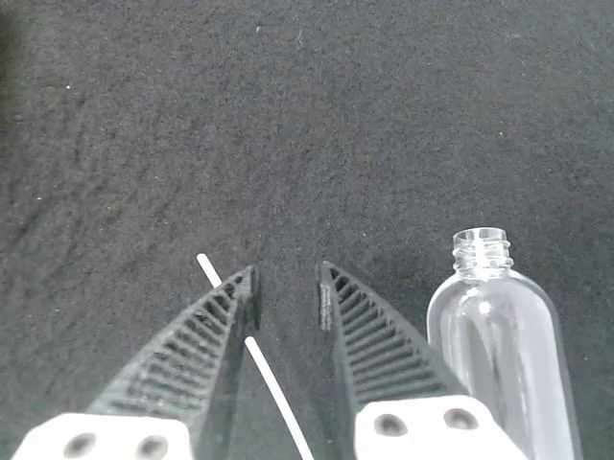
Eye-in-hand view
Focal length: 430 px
[request] Estimate how far the thin white dip tube at (263, 368) lies from the spot at pixel (131, 189) in the physical scene.
[reply] 0.093 meters
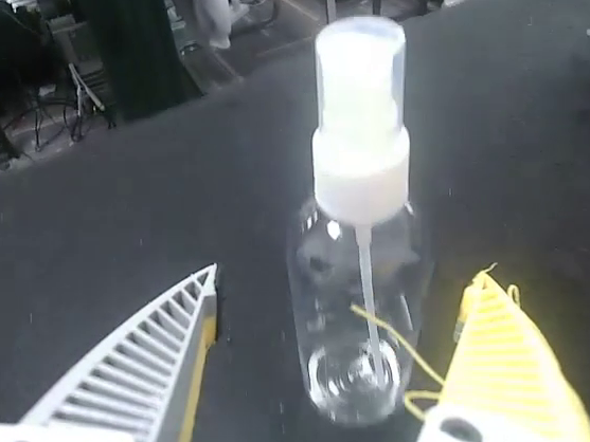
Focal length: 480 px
[request] Estimate how far the spot at pixel (102, 254) lies from the spot at pixel (559, 250) in the physical scene.
[reply] 0.234 meters
